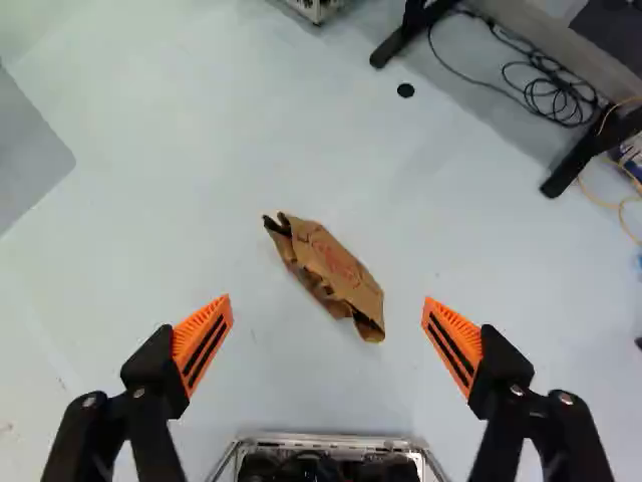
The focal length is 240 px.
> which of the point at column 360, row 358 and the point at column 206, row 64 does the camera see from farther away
The point at column 206, row 64
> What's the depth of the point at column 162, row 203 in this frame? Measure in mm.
907 mm
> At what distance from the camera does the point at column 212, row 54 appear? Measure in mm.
1047 mm
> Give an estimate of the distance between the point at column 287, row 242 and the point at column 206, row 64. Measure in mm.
1031 mm
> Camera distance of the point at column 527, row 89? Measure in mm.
1030 mm
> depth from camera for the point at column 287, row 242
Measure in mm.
555 mm
